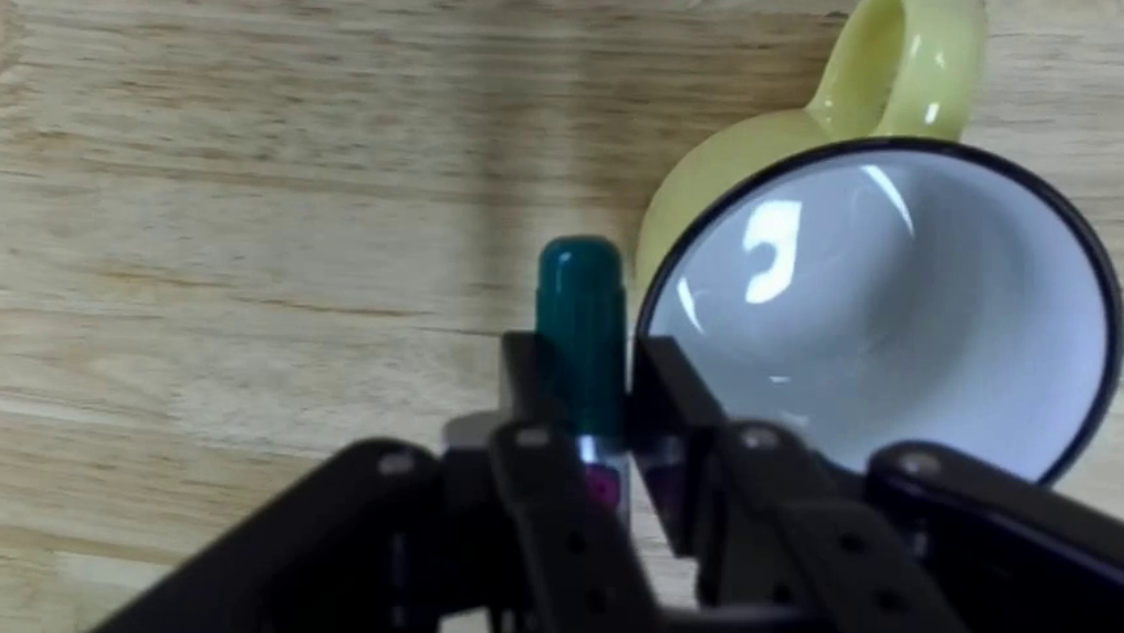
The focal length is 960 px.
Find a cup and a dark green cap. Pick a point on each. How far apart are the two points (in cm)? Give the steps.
Cup: pixel (888, 322), depth ≈ 27.5 cm
Dark green cap: pixel (582, 335), depth ≈ 16.8 cm
Gap across the image ≈ 10.5 cm
Depth gap = 27.5 - 16.8 = 10.7 cm
Straight-line distance = √(gap across the image² + depth gap²) = √(10.5² + 10.7²) = 15.0 cm
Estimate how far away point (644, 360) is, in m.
0.16
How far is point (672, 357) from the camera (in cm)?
15.6
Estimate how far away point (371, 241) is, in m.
0.30
